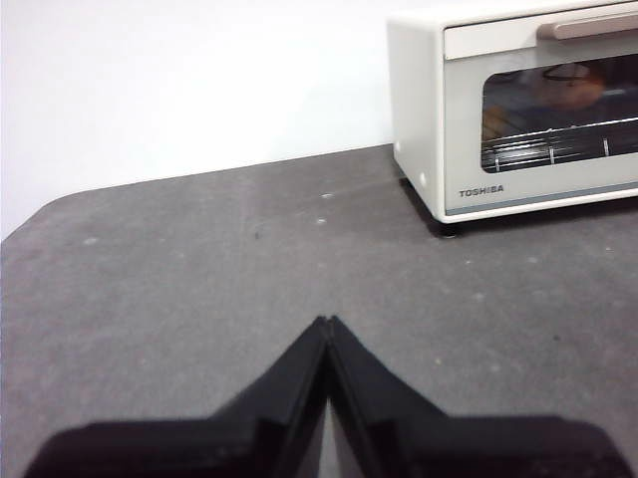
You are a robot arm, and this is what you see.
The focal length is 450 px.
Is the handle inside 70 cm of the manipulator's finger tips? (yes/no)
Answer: Yes
